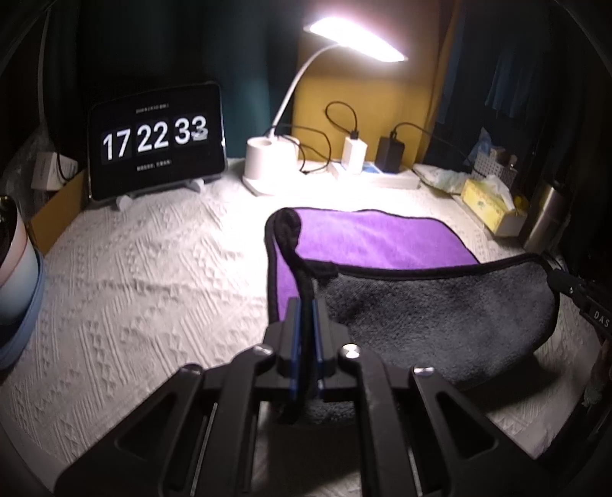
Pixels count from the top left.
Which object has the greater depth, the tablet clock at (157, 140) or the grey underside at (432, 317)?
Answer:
Farther: the tablet clock
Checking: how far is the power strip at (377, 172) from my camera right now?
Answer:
432 mm, roughly.
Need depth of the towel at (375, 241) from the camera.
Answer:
That's 295 mm.
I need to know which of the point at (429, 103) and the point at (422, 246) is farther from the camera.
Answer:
The point at (429, 103) is the farther one.
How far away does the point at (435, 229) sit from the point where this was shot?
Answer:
It's about 338 mm away.
